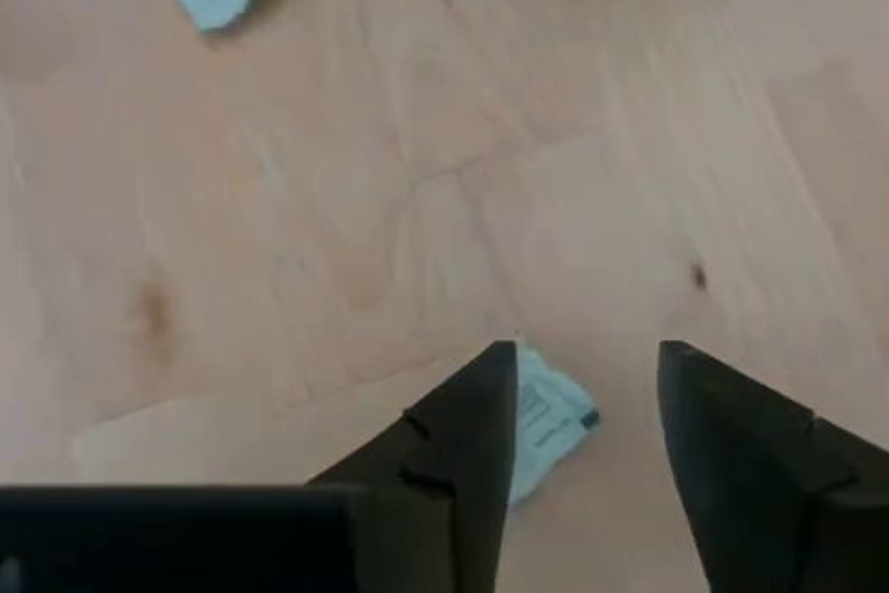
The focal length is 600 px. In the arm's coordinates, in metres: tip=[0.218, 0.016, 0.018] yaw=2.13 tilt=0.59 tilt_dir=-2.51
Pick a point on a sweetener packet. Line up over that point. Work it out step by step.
Sweetener packet: pixel (544, 417)
Going straight down, the gripper lands at: (580, 371)
Gap right in the image ≈ -0.008 m
Gap up in the image ≈ -0.011 m
Image right, in the arm's axes = (cos(yaw), sin(yaw)) = (cos(2.13), sin(2.13)) = (-0.531, 0.848)
Image up, in the arm's axes = (-sin(yaw), cos(yaw)) = (-0.848, -0.531)
Move = gap right * image right + gap up * image up = -0.008 * (-0.531, 0.848) + (-0.011) * (-0.848, -0.531) = (0.014, -0.001) m
Target = tip + move = (0.218, 0.016) + (0.014, -0.001) = (0.232, 0.015) m
Length of the move = sqrt(0.014^2 + (-0.001)^2) = 0.014 m
Already lined up (within 0.02 m)? 0.014 < 0.02, so yes
